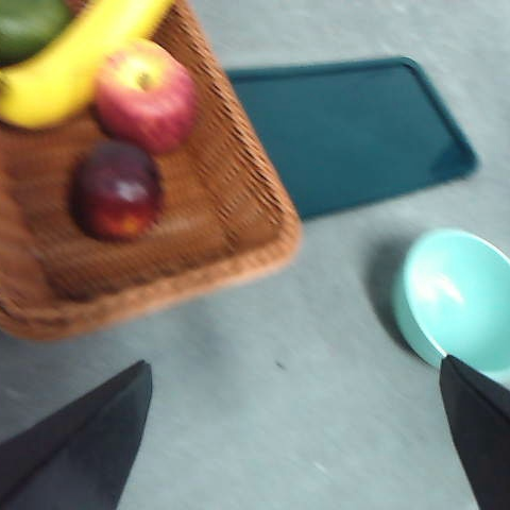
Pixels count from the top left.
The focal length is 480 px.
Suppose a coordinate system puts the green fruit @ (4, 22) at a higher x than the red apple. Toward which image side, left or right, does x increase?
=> left
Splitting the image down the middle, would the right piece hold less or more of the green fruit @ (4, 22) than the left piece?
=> less
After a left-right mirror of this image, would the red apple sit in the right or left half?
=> right
